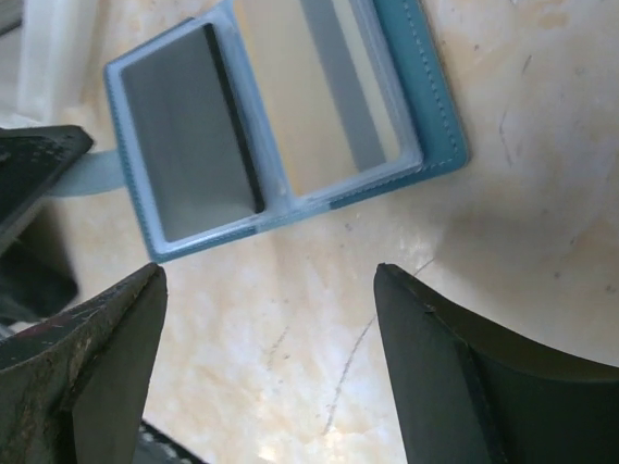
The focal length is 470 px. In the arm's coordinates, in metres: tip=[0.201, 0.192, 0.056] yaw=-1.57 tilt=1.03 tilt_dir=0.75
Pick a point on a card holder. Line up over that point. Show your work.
Card holder: at (273, 115)
Where the gripper would land: (361, 246)
Gap right in the image ≈ -0.036 m
Gap up in the image ≈ 0.048 m
Image right, in the arm's axes = (cos(yaw), sin(yaw)) = (cos(-1.57), sin(-1.57)) = (0.001, -1.000)
Image up, in the arm's axes = (-sin(yaw), cos(yaw)) = (1.000, 0.001)
Move = gap right · image right + gap up · image up = -0.036 · (0.001, -1.000) + 0.048 · (1.000, 0.001) = (0.048, 0.036) m
New position = tip + move = (0.201, 0.192) + (0.048, 0.036) = (0.249, 0.228) m
Distance to move = √(0.048² + 0.036²) = 0.060 m
Lined up to begin with (within 0.02 m)? 0.060 ≥ 0.02, so no
